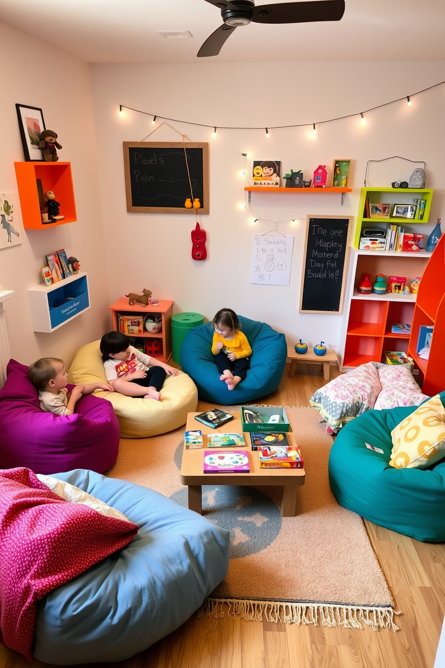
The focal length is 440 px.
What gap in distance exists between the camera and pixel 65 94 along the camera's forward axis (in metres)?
3.39

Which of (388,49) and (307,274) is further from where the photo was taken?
(307,274)

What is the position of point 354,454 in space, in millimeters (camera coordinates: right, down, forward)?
(729, 662, 2451)

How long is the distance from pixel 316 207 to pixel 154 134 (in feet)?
5.13

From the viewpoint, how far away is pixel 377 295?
12.9ft

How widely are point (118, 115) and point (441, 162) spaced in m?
2.78

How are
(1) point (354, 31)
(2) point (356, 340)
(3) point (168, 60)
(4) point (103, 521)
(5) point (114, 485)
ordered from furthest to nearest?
(2) point (356, 340), (3) point (168, 60), (1) point (354, 31), (5) point (114, 485), (4) point (103, 521)

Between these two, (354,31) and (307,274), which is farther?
(307,274)

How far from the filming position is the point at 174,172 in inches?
157

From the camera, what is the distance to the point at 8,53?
271cm

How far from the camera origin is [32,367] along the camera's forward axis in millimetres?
2826

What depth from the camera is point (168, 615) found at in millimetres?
1683

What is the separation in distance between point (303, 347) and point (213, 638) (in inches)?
106

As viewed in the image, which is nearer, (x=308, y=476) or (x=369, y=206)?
(x=308, y=476)

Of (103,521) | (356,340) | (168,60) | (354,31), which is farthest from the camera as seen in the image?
(356,340)

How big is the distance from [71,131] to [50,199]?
0.82 meters

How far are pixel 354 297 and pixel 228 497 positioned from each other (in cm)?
215

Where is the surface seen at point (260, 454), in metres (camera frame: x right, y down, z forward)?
(0.21, 0.66, 2.42)

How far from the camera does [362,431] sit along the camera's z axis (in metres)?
2.68

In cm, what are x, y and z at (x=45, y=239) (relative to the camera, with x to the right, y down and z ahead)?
(-128, -69, 323)

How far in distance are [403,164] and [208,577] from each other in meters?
3.49

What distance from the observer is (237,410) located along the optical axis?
3.55 metres

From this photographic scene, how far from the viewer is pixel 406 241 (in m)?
3.83
